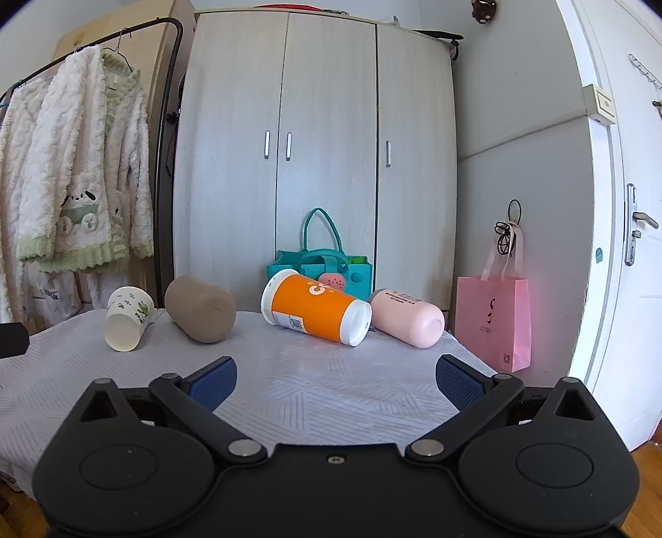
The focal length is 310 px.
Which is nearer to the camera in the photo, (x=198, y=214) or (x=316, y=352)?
(x=316, y=352)

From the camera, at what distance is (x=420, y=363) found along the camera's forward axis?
33.2 centimetres

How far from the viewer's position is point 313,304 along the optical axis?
386 millimetres

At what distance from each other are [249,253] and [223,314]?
2.120ft

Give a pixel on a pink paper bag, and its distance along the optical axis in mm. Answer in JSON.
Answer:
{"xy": [495, 319], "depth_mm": 795}

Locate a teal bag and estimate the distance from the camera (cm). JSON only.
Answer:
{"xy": [321, 265], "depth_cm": 87.4}

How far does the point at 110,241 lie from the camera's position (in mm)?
635

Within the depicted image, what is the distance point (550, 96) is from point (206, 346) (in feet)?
3.226

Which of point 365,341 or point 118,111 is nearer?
point 365,341

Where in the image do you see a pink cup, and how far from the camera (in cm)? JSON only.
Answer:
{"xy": [408, 316], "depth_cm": 37.5}

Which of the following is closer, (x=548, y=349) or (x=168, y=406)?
(x=168, y=406)

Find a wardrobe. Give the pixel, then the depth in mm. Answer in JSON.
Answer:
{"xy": [314, 144], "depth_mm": 981}

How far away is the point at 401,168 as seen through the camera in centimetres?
105.8

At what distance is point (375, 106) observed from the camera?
100.5cm

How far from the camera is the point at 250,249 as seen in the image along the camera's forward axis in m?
0.982

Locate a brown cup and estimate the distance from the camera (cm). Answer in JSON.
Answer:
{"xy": [200, 309], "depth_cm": 34.3}

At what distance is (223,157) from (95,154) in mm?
430

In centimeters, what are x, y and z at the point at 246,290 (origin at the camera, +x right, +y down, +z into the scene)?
(-28.0, 6.9, 99.6)

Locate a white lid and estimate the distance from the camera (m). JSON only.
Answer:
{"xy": [277, 290], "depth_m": 0.411}

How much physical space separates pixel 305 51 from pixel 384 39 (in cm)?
32.9

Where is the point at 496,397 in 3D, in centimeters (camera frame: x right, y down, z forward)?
(4.5, 3.4, 7.0)

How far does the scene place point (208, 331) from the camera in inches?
13.76

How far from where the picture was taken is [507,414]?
0.224ft
